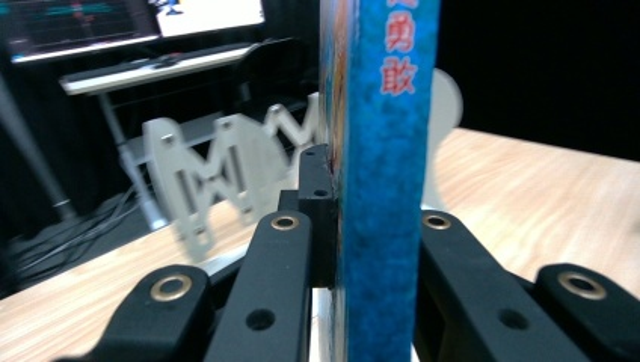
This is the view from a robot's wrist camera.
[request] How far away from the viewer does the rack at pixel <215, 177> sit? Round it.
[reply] 34 cm.
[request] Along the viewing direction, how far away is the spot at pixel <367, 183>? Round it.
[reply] 5 cm.
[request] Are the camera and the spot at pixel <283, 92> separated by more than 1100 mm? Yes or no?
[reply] Yes.
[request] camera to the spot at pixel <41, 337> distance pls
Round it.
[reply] 32 cm.
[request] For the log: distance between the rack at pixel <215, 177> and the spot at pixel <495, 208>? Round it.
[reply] 33 cm.
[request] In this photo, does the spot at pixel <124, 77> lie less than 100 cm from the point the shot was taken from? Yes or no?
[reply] No.
